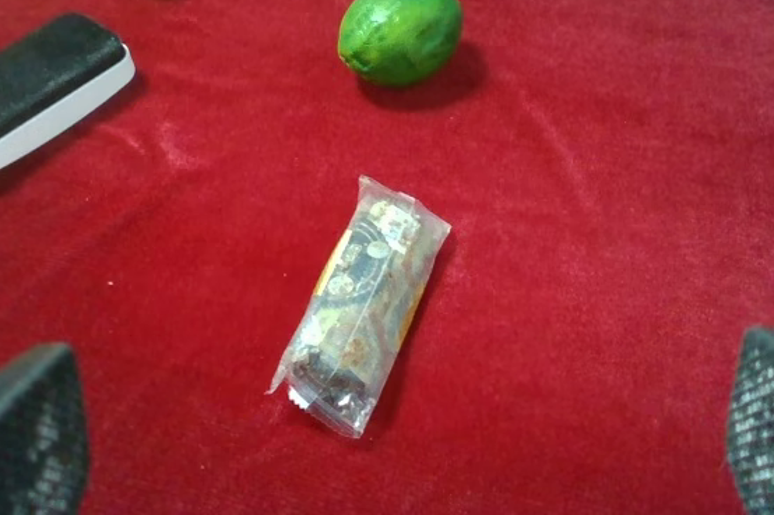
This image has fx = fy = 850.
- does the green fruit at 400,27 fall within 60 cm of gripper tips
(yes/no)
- yes
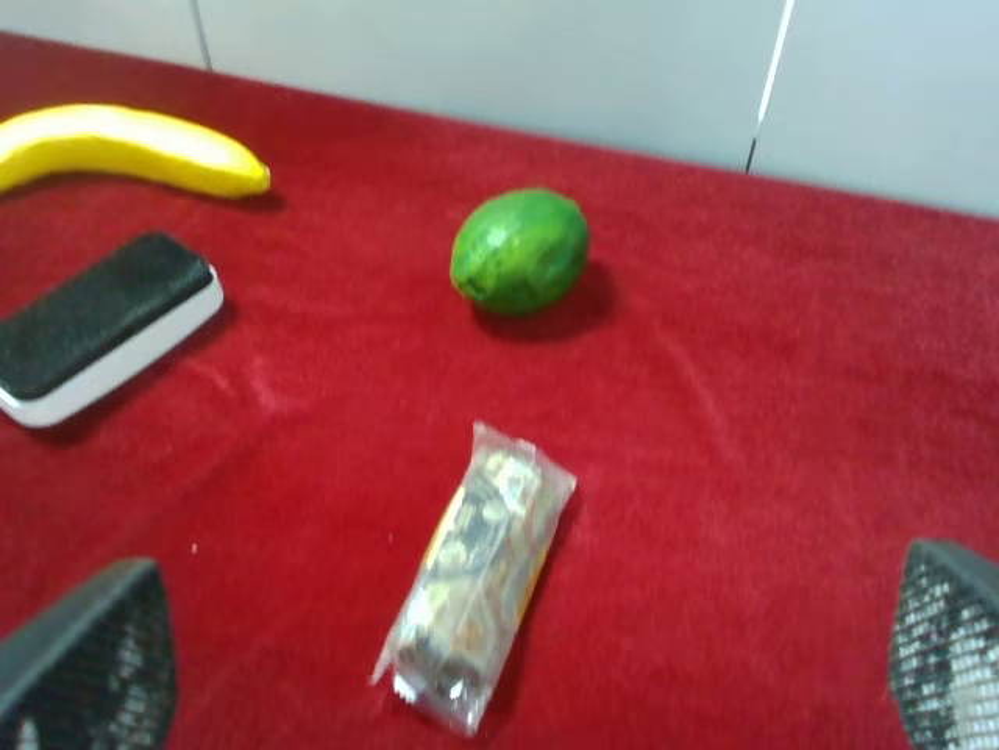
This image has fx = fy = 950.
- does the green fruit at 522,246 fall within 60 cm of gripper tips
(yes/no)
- yes
